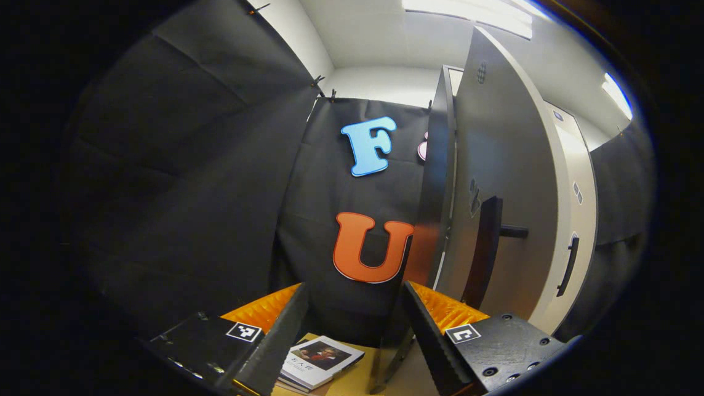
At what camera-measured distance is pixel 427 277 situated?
28.2 cm

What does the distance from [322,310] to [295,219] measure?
1.445ft

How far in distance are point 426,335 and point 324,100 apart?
1.169m

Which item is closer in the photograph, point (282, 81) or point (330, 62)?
point (282, 81)

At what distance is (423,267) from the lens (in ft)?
1.074

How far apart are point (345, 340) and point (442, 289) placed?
0.692 m

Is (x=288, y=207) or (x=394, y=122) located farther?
(x=394, y=122)

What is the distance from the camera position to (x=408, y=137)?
0.899 m

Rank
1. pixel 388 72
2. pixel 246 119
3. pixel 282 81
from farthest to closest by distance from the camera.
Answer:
pixel 388 72 → pixel 282 81 → pixel 246 119

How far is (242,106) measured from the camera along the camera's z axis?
491mm

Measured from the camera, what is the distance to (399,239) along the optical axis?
2.480 feet

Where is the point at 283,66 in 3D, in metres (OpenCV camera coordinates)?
(-0.290, -0.604, 0.596)

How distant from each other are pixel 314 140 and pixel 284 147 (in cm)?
19.2

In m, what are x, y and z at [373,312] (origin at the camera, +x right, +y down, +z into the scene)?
(0.079, 0.529, 0.672)

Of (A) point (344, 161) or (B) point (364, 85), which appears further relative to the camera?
(B) point (364, 85)

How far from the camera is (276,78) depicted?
23.15 inches

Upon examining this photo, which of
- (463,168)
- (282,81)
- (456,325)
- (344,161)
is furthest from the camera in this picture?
(344,161)

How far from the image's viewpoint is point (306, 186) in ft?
2.617

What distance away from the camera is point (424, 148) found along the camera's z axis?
2.849ft

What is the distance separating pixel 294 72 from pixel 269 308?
93.7 centimetres

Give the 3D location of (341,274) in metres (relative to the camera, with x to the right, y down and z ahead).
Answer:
(-0.043, 0.341, 0.721)

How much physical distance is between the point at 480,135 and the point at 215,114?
618 mm

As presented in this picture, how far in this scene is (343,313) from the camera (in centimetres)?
67.7
